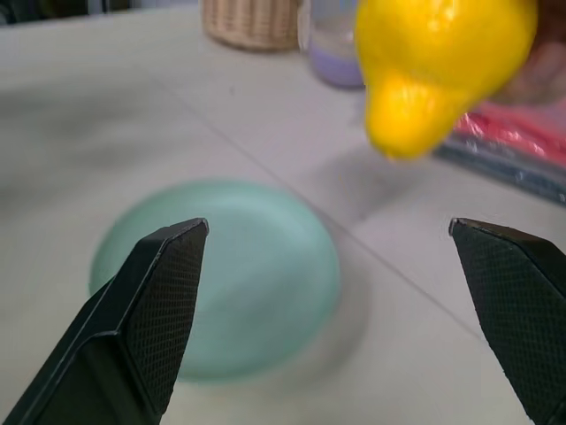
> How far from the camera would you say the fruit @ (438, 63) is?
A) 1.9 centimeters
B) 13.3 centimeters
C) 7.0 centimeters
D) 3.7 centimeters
B
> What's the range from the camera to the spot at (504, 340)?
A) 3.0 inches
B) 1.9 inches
A
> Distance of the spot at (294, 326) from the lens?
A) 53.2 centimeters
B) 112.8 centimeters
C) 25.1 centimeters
C
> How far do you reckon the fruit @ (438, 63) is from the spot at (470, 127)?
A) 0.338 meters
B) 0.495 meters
A
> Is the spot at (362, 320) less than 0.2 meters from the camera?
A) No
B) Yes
A
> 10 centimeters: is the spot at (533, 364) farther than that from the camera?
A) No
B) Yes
A
